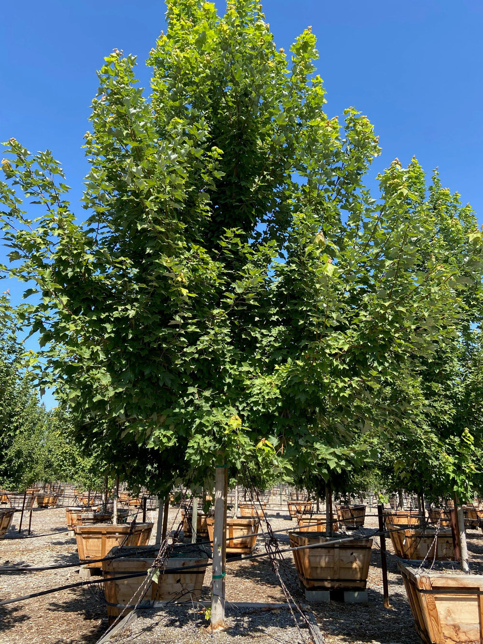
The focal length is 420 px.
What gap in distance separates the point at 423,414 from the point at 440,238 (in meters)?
4.37

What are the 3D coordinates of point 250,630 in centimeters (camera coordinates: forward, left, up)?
(560, -13, -411)

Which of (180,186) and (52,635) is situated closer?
(180,186)

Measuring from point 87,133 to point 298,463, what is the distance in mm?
4961

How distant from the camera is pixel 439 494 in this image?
32.2 feet

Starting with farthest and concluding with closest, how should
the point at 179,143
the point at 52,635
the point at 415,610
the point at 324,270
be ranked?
1. the point at 52,635
2. the point at 415,610
3. the point at 179,143
4. the point at 324,270

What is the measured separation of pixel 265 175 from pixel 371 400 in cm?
356

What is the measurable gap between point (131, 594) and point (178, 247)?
649cm

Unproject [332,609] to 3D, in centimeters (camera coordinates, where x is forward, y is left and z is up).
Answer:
(894, -193, -611)

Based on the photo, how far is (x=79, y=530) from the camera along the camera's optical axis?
11195 mm

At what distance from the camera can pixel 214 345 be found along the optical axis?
4906 mm

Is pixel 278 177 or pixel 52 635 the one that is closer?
pixel 278 177

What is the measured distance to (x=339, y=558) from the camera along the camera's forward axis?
9477 mm

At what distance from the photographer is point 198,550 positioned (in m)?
9.38

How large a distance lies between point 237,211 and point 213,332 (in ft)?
7.20

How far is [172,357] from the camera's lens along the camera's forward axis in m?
5.01

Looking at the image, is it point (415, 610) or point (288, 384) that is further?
point (415, 610)

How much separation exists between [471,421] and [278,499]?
150 ft

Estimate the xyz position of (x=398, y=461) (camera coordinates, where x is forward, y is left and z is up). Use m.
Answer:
(8.91, -3.32, -2.96)

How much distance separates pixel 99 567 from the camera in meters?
11.8

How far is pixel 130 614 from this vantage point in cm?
626

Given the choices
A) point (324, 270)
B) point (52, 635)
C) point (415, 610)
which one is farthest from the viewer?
point (52, 635)

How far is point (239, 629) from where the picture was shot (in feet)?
18.5
